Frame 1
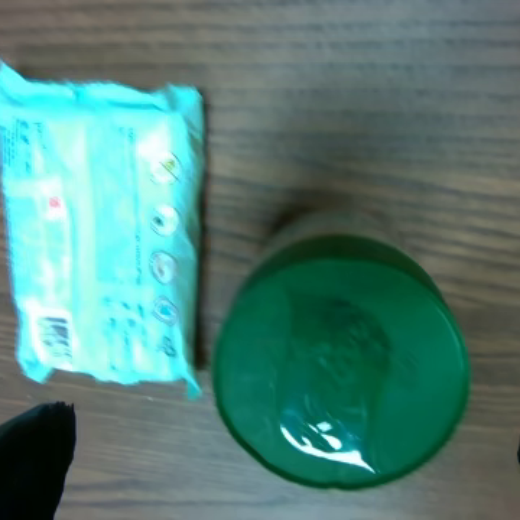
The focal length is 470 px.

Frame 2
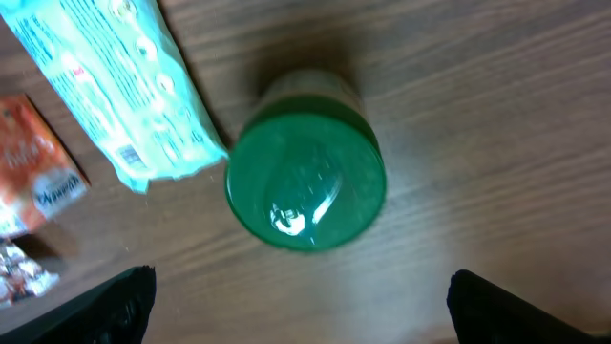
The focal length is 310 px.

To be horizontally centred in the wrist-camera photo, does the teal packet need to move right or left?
right
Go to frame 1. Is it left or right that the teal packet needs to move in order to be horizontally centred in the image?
right
